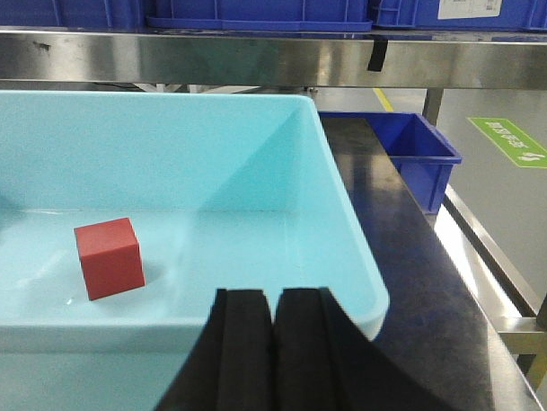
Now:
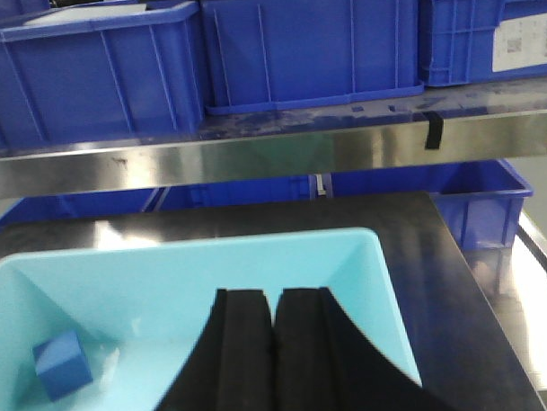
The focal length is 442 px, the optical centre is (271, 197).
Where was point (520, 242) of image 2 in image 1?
[444, 210]
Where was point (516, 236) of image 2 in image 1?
[442, 205]
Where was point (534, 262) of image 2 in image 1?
[455, 227]
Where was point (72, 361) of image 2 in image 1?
out of view
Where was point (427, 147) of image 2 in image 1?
[369, 69]
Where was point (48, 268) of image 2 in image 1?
out of view
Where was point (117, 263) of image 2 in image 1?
[23, 111]
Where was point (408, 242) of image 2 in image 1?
[343, 154]
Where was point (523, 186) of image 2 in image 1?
[452, 154]
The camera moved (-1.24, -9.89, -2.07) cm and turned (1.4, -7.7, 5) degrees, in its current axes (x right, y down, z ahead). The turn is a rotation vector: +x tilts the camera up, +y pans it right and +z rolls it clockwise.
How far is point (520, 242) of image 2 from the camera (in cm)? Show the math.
In image 1: (444, 210)
Lens distortion: small
Without the rotation = (444, 210) rotated by (-1.4, 7.7, -5) degrees = (518, 203)
Parallax in y = 203 − 242 = -39 px
Pixels from centre = 203 − 197 = 6 px
Depth = (focal length × move down − pixels from centre × move ahead) / parallax = (442 × (-9.89) − 6 × (-2.07)) / (-39) = (-4371.38 − (-12.42)) / (-39) = -4358.96 / (-39) = 111.8 cm
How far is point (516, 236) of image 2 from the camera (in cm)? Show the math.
In image 1: (442, 205)
Lens distortion: small
Without the rotation = (442, 205) rotated by (-1.4, 7.7, -5) degrees = (515, 198)
Parallax in y = 198 − 236 = -38 px
Pixels from centre = 198 − 197 = 1 px
Depth = (focal length × move down − pixels from centre × move ahead) / parallax = (442 × (-9.89) − 1 × (-2.07)) / (-38) = (-4371.38 − (-2.07)) / (-38) = -4369.31 / (-38) = 115.0 cm
